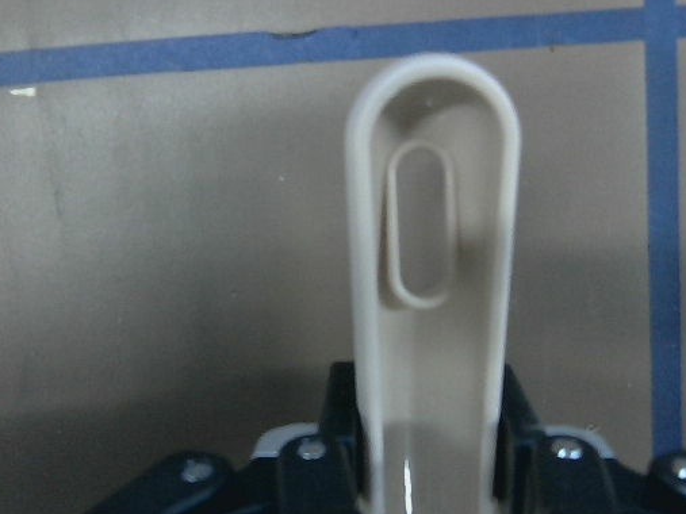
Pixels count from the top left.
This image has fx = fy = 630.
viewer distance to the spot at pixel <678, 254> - 0.193m.
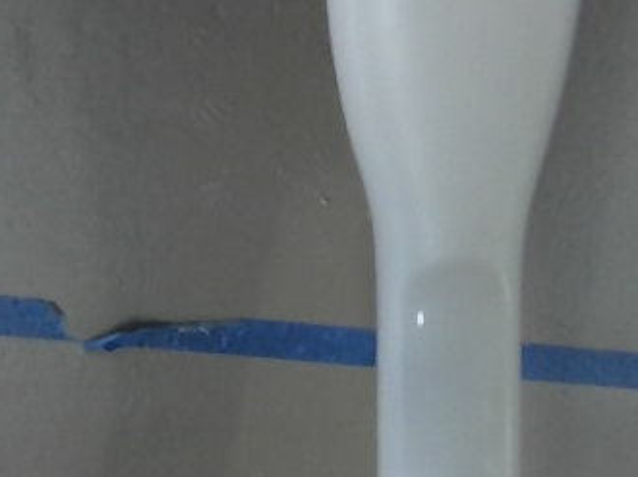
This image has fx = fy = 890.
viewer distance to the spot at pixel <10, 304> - 0.199m.
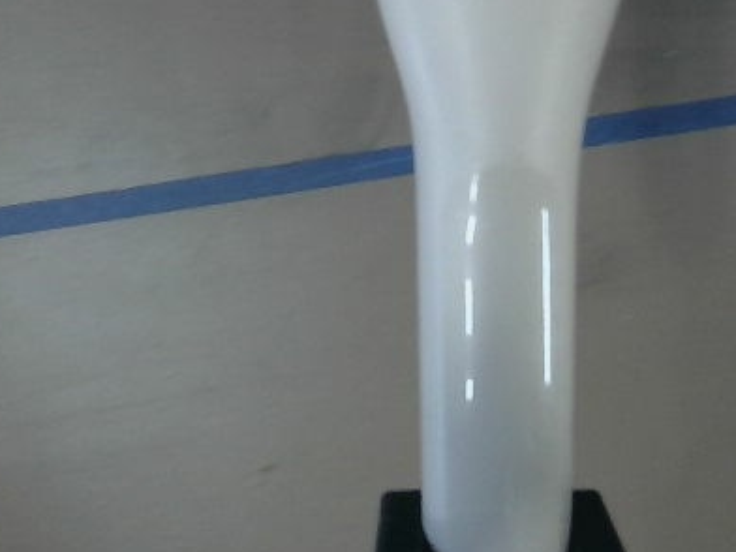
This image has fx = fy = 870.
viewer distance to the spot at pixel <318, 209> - 0.285m.
